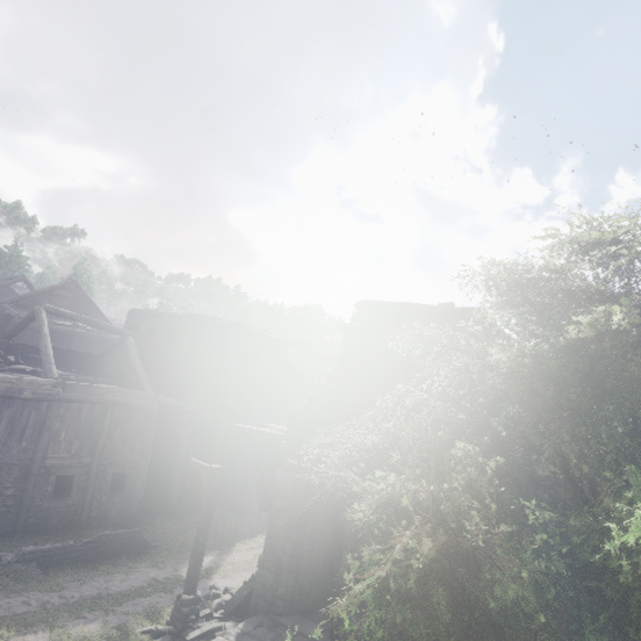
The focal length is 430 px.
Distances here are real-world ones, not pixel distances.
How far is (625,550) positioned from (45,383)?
20.6 meters

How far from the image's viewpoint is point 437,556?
13.6 ft

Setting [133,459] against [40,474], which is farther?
[133,459]

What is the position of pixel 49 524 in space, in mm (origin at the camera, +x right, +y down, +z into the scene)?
(-11128, 8344, 19692)

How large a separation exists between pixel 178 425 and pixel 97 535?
314 inches

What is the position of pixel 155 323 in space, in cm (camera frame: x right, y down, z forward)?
(-1070, 11, 2933)

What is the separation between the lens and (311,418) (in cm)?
1448

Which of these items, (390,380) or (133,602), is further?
(133,602)

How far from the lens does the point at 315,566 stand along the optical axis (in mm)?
14672

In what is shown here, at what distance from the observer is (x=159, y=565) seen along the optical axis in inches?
715

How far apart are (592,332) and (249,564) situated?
778 inches

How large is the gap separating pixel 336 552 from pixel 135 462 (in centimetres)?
1122

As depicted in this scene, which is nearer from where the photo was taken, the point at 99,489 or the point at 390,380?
the point at 390,380

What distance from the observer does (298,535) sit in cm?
1416

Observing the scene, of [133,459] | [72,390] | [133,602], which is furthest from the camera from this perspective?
[133,459]

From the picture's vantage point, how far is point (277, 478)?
1475 centimetres

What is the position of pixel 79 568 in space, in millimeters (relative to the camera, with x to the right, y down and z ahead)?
(-8381, 8596, 16793)

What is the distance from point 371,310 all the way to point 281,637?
9.51m

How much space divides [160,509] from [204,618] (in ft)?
38.7

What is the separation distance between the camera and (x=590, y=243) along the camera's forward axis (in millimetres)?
6112

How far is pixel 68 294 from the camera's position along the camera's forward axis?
122 ft

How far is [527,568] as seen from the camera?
3.77 metres

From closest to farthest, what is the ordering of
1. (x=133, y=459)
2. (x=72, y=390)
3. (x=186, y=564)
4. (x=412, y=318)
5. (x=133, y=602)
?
(x=412, y=318)
(x=133, y=602)
(x=186, y=564)
(x=72, y=390)
(x=133, y=459)
